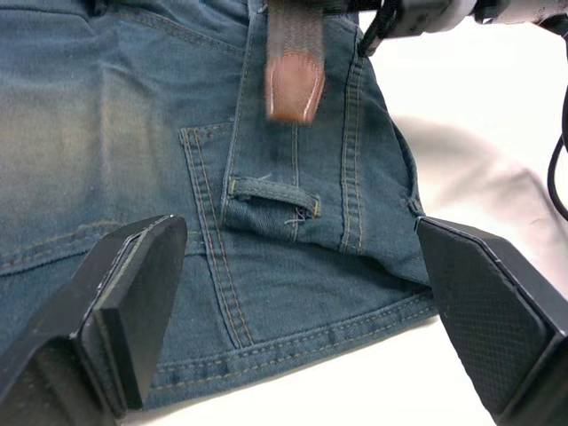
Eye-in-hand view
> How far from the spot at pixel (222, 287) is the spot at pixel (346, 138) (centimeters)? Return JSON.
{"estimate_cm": 14.2}
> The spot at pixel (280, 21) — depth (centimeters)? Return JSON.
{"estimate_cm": 20.6}
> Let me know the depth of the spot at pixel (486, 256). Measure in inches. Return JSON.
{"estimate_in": 2.8}
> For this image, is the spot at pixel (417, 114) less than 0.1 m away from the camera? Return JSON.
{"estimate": false}
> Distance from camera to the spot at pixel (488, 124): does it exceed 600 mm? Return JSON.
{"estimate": false}
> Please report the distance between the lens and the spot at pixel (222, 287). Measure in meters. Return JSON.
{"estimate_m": 0.183}
